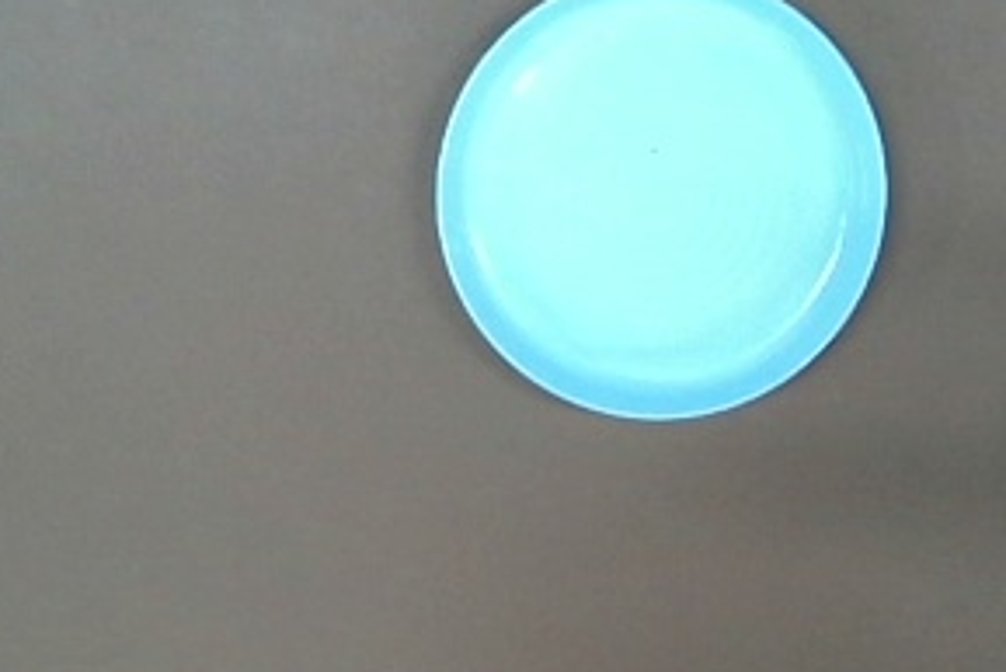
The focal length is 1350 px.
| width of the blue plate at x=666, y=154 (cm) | 19 |
